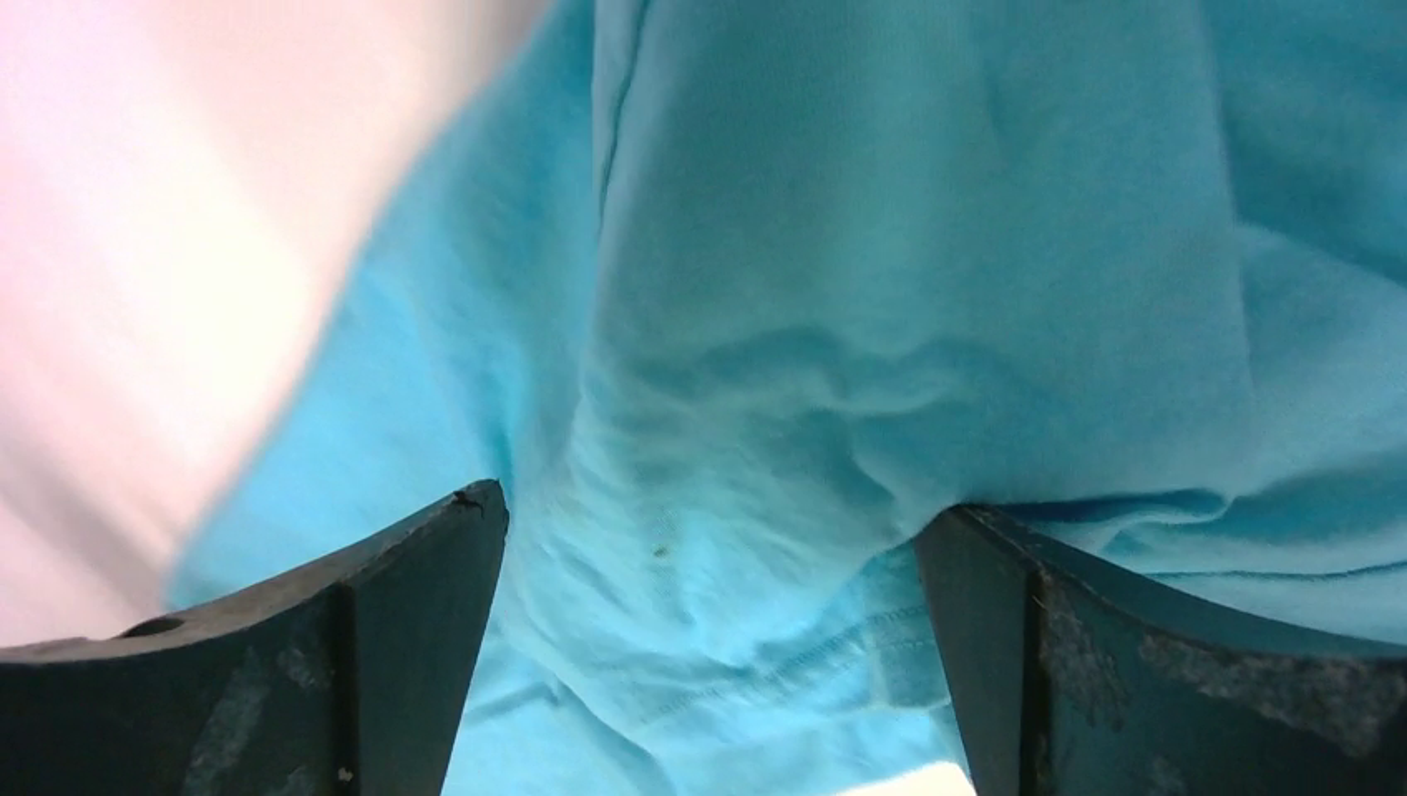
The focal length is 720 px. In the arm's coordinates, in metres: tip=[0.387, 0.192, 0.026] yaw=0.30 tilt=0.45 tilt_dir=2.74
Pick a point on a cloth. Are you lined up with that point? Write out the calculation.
Cloth: pixel (828, 266)
Where the gripper would land: (706, 494)
Offset right in the image ~ 0.020 m
Offset up in the image ~ 0.051 m
Image right, in the arm's axes = (cos(yaw), sin(yaw)) = (cos(0.30), sin(0.30)) = (0.955, 0.296)
Image up, in the arm's axes = (-sin(yaw), cos(yaw)) = (-0.296, 0.955)
Move = offset right * image right + offset up * image up = 0.020 * (0.955, 0.296) + 0.051 * (-0.296, 0.955) = (0.004, 0.055) m
Target = tip + move = (0.387, 0.192) + (0.004, 0.055) = (0.391, 0.247) m
Distance to move = sqrt(0.004**2 + 0.055**2) = 0.055 m
Lined up (within 0.02 m)? 0.055 >= 0.02, so no
